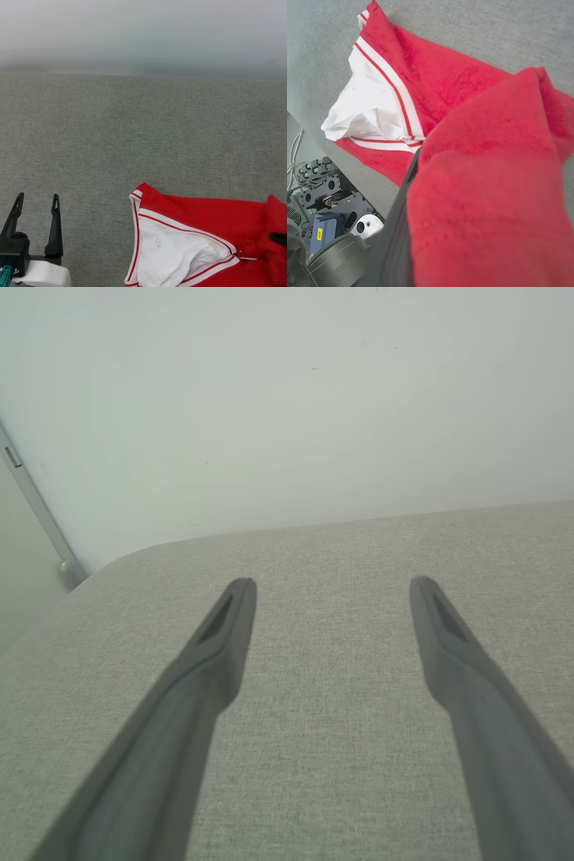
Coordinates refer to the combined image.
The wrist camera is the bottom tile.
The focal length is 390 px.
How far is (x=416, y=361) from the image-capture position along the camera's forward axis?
0.524m

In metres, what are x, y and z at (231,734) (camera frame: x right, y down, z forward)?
(-0.032, 0.095, 0.240)

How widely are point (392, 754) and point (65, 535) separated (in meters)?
0.839

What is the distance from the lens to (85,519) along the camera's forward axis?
2.690 feet

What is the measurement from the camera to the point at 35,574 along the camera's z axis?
2.578ft

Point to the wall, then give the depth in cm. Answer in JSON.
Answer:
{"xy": [397, 406], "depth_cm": 56.3}

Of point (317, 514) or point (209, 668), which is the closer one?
point (209, 668)

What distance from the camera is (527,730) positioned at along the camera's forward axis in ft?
0.189

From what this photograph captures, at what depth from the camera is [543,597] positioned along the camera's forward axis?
0.265m

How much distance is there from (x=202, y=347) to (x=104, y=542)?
44.5 cm

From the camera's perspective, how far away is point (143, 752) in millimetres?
66

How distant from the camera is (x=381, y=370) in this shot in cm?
54.3

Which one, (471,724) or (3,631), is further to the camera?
(3,631)

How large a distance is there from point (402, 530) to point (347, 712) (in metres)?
0.239

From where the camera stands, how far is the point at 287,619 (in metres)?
0.317

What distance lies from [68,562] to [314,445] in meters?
0.561

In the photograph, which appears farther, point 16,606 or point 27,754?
point 16,606

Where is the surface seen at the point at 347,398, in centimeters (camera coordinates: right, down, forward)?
(9.1, -26.7, 57.5)
